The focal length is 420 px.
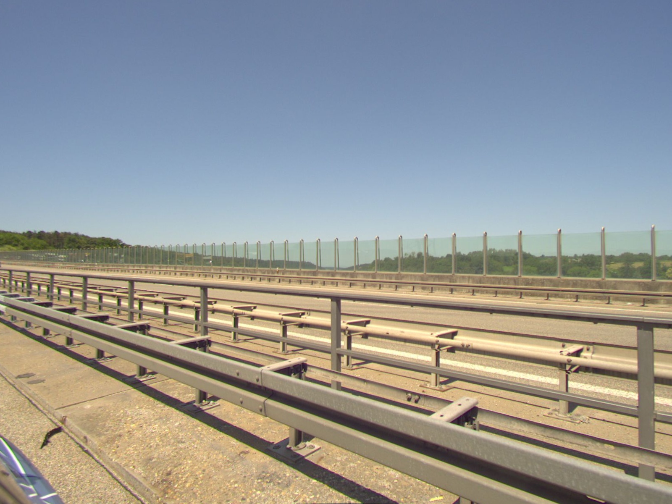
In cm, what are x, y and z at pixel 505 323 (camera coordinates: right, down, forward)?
(497, 202, 1213)

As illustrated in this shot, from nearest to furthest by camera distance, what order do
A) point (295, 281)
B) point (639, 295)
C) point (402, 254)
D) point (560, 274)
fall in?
point (639, 295) < point (560, 274) < point (402, 254) < point (295, 281)

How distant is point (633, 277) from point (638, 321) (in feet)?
25.3

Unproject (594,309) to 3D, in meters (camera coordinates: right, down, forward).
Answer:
(11.29, 2.44, 18.00)

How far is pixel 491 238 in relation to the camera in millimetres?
24115

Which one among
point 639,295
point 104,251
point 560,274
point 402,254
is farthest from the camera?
point 104,251

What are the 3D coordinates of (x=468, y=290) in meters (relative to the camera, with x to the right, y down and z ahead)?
(7.46, 2.10, 23.37)

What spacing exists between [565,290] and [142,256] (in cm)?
5240

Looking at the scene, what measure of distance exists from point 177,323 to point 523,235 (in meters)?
19.0

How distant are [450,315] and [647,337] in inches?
224

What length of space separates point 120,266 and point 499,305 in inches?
2281

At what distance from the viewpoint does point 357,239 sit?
102 ft

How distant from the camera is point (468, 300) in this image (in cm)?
2275

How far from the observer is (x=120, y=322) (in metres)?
9.82

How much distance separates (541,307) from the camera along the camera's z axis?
18450 mm

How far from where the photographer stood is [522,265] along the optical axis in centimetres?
2266

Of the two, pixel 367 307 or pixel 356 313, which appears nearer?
pixel 356 313

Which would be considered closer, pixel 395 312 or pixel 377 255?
pixel 395 312

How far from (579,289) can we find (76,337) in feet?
69.7

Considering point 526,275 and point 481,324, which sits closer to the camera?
point 481,324

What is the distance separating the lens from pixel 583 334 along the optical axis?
986cm

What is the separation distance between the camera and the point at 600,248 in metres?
20.0

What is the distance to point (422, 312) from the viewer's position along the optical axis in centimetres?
1512
